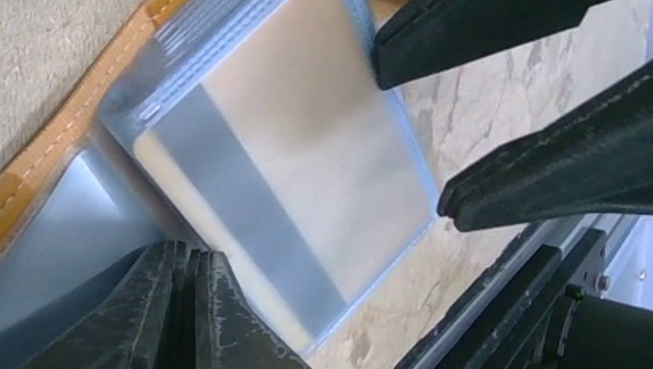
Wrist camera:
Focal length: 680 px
the spot at (x=342, y=38) range from camera: 5.9 inches
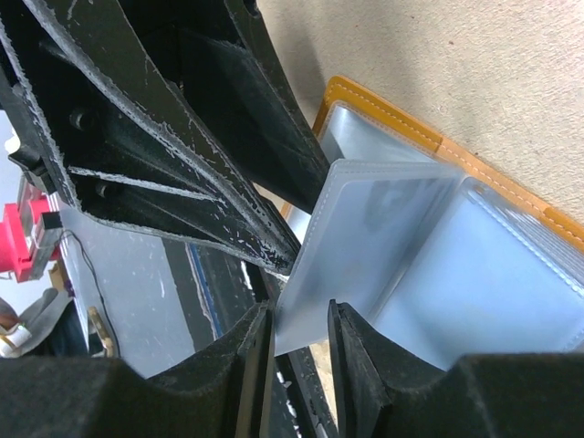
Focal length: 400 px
the spot at (x=380, y=367) range from camera: 3.1 inches
